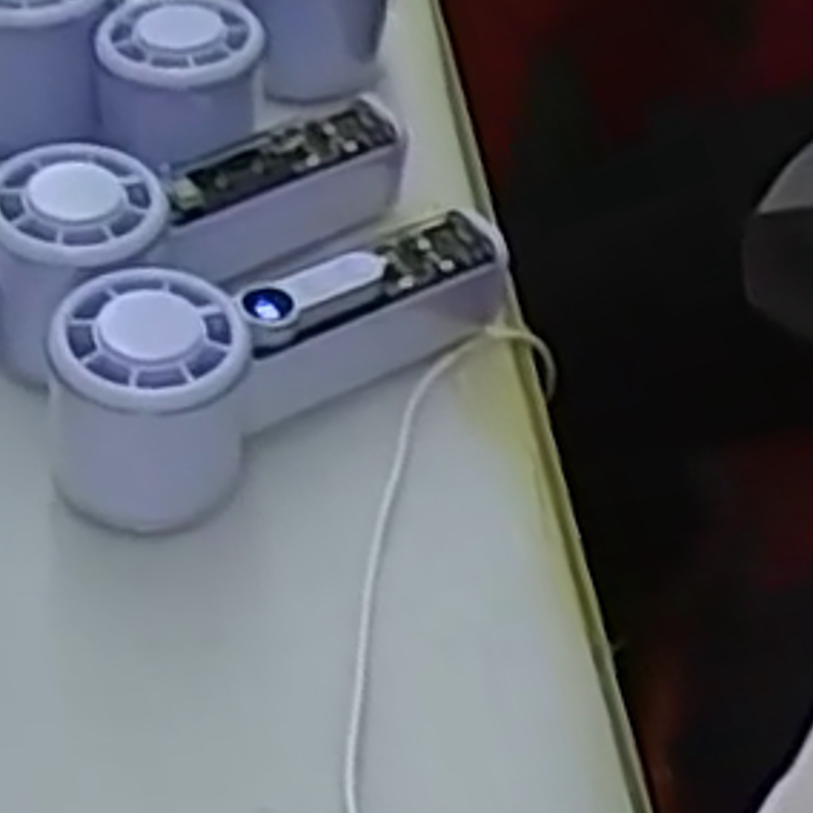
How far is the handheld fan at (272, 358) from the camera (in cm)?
52.3
